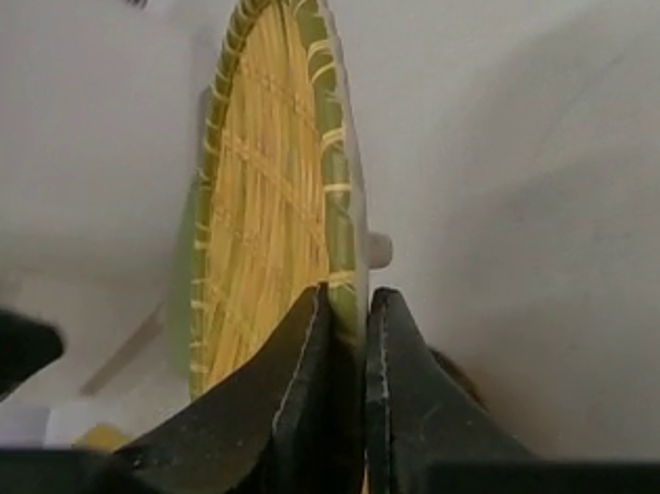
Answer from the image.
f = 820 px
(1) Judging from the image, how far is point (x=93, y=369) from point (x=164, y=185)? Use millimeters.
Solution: They're about 180mm apart.
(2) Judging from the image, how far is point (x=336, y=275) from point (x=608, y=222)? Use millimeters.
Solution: They're about 166mm apart.
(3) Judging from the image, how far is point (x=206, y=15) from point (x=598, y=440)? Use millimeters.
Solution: They're about 553mm apart.
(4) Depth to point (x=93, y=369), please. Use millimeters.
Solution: It's about 659mm away.
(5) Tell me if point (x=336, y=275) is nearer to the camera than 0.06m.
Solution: No
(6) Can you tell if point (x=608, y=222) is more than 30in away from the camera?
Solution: No
